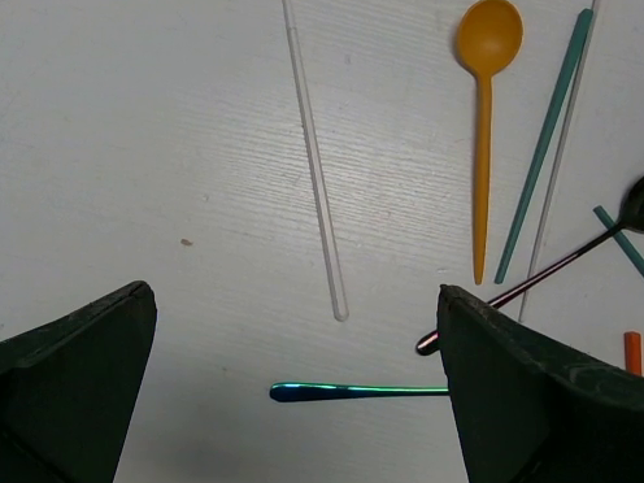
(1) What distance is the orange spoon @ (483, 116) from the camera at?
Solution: 32.1 cm
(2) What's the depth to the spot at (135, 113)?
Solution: 31.1 cm
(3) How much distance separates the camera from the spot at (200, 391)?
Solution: 30.4 cm
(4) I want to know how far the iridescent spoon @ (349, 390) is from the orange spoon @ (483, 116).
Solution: 18.9 cm
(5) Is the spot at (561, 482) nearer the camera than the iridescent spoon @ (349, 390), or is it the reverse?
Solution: the spot at (561, 482)
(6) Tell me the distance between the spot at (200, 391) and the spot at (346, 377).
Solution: 8.8 cm
